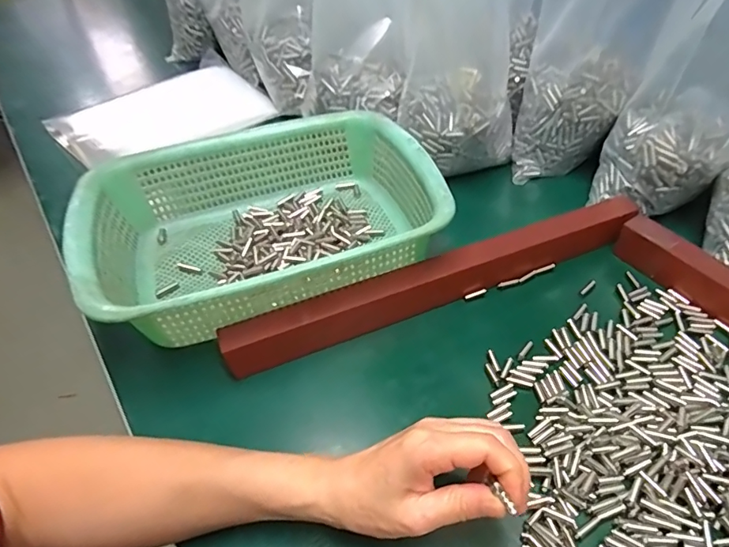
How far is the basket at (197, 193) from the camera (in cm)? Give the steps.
Opposite edges: (67, 276), (446, 181)
Actual size: about 36.2 cm
Size in the image = sqrt((446 - 67)^2 + (276 - 181)^2) = 391 px
Focal length: about 480 px
Distance from the camera = focal length * actual size / size in the image = 480 * 36.2 / 391 = 44.4 cm
